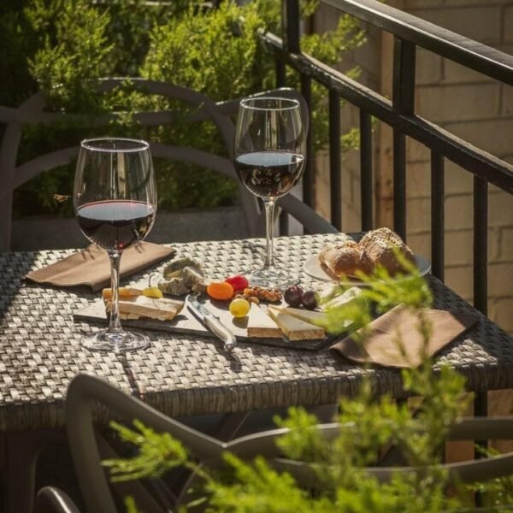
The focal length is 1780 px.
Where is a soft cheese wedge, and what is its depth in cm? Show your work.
Location: (148, 308)
Endpoints: (105, 306), (181, 309)
Size in pixels = √((181 - 105)² + (309 - 306)²) = 76 px
Real size ≈ 8.0 cm
Distance = focal length × real size / size in pixels = 1780 × 8.0 / 76 = 187.4 cm
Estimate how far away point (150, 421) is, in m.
1.48
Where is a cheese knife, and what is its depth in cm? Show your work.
Location: (211, 322)
Endpoints: (187, 296), (234, 347)
Size in pixels = √((234 - 187)² + (347 - 296)²) = 69 px
Real size ≈ 7.2 cm
Distance = focal length × real size / size in pixels = 1780 × 7.2 / 69 = 185.7 cm
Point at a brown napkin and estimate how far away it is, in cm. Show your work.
Location: (98, 266)
Endpoints: (26, 278), (175, 250)
Size in pixels = √((175 - 26)² + (278 - 250)²) = 152 px
Real size ≈ 17.5 cm
Distance = focal length × real size / size in pixels = 1780 × 17.5 / 152 = 204.9 cm
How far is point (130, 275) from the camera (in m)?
2.04
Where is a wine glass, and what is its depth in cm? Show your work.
Location: (114, 216)
Endpoints: (113, 138), (114, 351)
Size in pixels = √((114 - 113)² + (351 - 138)²) = 213 px
Real size ≈ 21.9 cm
Distance = focal length × real size / size in pixels = 1780 × 21.9 / 213 = 183.0 cm
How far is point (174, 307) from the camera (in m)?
1.88
